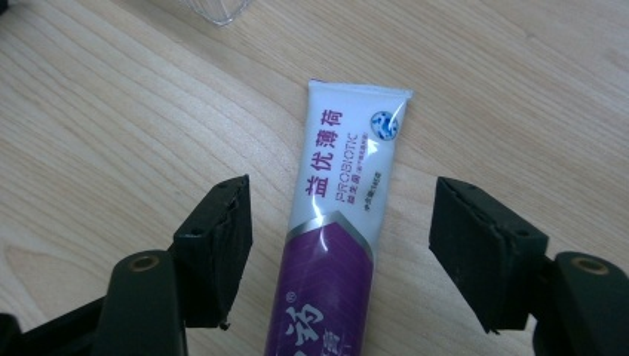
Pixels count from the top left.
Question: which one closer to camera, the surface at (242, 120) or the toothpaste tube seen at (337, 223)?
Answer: The toothpaste tube seen at (337, 223)

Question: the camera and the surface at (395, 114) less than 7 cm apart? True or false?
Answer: False

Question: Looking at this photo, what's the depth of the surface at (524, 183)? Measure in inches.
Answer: 5.5 in

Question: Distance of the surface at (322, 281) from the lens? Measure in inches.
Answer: 4.4 in

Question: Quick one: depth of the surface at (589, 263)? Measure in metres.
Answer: 0.064 m

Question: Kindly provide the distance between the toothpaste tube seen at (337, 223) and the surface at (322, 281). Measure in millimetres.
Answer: 21 mm

